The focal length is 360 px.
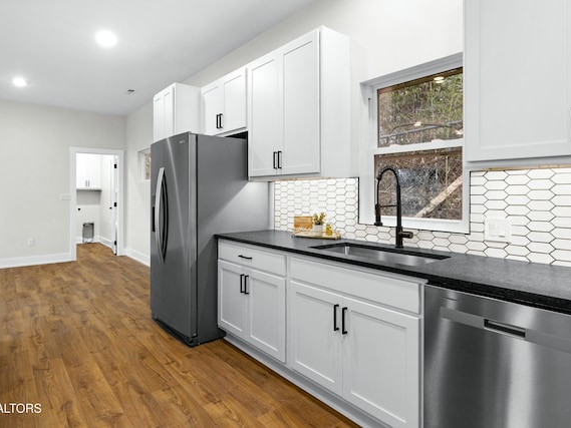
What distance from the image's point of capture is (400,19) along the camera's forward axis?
7.72 feet

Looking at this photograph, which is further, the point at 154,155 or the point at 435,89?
the point at 154,155

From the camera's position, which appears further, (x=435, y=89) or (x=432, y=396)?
(x=435, y=89)

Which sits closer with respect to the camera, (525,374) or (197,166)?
(525,374)

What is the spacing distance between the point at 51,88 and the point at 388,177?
5.18 m

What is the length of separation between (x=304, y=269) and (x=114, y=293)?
3268mm

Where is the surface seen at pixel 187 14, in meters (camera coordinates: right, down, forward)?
(-0.88, -1.78, 3.15)

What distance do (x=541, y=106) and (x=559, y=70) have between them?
0.14 meters

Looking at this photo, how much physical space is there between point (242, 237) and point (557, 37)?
6.97 feet

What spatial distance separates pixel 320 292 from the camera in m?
2.05

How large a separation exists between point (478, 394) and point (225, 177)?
2.27m

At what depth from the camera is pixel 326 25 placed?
9.42 feet

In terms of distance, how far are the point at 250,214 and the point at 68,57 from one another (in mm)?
2955

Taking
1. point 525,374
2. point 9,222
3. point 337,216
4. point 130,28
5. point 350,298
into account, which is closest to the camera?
point 525,374

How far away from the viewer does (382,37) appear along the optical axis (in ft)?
8.06

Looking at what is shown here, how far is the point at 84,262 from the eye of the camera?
250 inches

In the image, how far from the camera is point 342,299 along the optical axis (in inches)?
76.0

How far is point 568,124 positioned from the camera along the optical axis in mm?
1407

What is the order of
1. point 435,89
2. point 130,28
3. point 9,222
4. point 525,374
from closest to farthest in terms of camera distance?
point 525,374, point 435,89, point 130,28, point 9,222

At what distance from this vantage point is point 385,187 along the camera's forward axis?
2.61 meters

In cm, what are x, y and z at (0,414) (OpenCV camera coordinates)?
(-160, 113, 195)

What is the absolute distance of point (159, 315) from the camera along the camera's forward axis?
131 inches

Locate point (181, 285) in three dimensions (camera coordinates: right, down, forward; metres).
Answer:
(-0.87, 0.59, 2.94)
